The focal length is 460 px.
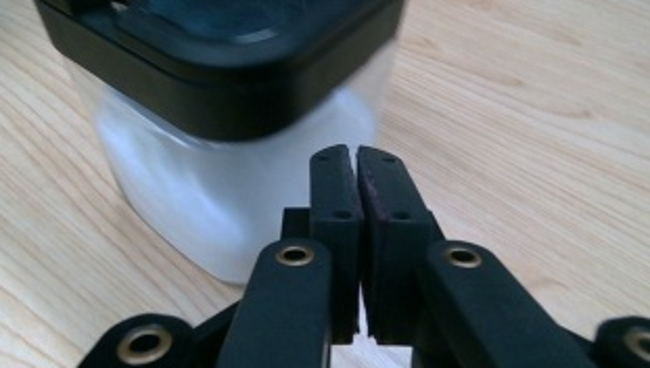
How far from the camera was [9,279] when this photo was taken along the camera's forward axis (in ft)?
0.45

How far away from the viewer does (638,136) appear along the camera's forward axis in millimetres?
201

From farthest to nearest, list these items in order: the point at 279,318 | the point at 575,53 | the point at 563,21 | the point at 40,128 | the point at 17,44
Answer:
the point at 563,21 → the point at 575,53 → the point at 17,44 → the point at 40,128 → the point at 279,318

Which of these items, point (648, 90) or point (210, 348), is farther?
point (648, 90)

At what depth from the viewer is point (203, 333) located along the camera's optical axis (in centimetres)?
6.4

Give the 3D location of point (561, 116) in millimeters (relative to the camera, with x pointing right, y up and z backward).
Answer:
(107, 31, -206)

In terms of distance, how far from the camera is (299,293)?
2.50 inches

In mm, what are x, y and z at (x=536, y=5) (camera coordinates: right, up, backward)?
(126, 107, -270)

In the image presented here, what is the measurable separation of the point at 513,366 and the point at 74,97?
198mm

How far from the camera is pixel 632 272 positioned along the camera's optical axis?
0.513 feet

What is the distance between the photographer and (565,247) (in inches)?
6.33

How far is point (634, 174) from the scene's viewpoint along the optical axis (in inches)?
7.32

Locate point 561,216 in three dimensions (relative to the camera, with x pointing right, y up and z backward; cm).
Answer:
(8.7, -1.2, -17.0)

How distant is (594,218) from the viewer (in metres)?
0.17

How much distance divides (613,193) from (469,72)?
0.08m

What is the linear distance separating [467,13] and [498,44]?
1.27 inches

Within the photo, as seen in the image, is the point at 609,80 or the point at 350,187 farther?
the point at 609,80

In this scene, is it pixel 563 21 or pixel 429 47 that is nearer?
pixel 429 47

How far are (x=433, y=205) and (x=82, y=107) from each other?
0.15 metres

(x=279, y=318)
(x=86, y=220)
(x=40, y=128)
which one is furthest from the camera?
(x=40, y=128)

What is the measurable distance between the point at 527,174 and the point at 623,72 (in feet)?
0.34

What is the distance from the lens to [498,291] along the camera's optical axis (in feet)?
0.21

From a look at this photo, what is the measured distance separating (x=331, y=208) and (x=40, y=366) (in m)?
0.10
